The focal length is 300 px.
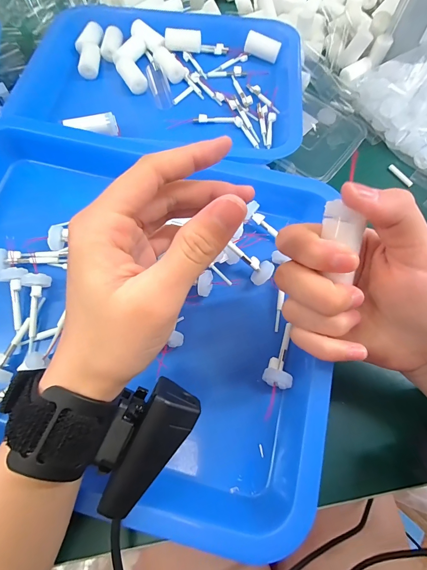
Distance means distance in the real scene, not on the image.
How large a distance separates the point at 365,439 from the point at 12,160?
377mm

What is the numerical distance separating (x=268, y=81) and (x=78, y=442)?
383mm

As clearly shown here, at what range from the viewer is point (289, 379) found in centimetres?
21.3

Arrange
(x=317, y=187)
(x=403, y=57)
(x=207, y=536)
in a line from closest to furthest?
(x=207, y=536)
(x=317, y=187)
(x=403, y=57)

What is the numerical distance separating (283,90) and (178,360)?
0.299 m

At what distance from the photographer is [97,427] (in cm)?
14.2

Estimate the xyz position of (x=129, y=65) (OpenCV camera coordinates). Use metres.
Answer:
(-0.093, -0.242, 0.330)

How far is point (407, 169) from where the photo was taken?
1.047 ft

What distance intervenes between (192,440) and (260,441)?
0.049 metres

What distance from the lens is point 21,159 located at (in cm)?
28.1

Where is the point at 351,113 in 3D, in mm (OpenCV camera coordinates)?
(159, -197, 343)

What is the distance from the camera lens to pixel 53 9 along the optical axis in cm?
42.7

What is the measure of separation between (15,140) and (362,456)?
1.265ft

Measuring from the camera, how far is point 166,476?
198 millimetres

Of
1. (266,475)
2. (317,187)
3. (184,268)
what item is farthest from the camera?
(317,187)

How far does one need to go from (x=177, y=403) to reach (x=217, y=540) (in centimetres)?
8.4

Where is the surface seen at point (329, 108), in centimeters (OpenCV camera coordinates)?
(13.6, -20.7, 35.1)

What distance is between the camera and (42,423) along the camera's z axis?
0.128 m

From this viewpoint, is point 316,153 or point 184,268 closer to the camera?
point 184,268

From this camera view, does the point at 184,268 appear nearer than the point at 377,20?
Yes

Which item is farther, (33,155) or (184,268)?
(33,155)

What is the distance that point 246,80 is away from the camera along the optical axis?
34.4 centimetres

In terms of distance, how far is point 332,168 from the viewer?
31.7 cm
